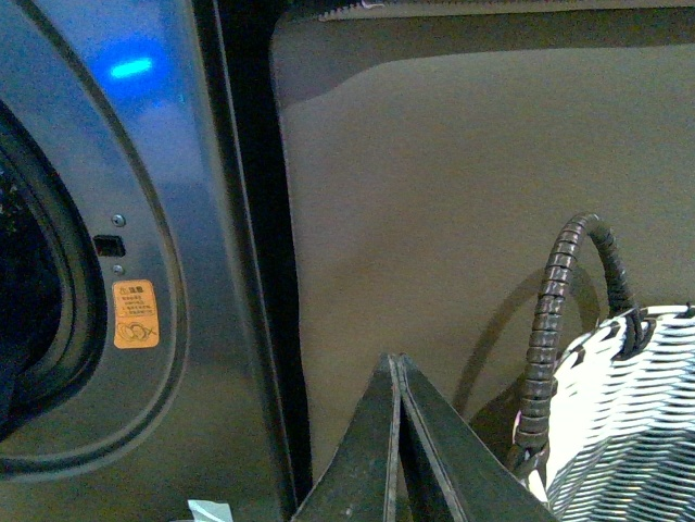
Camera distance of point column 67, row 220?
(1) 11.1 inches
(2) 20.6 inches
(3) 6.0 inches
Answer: 1
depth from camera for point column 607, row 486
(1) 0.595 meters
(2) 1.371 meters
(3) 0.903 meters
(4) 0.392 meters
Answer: 4
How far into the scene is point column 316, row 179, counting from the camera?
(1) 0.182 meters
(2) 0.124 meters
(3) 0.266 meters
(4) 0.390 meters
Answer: 3
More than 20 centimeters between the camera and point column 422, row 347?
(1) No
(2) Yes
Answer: 2
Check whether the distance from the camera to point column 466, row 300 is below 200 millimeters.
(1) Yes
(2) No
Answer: 2
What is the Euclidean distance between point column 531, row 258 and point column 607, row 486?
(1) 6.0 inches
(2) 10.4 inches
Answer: 2
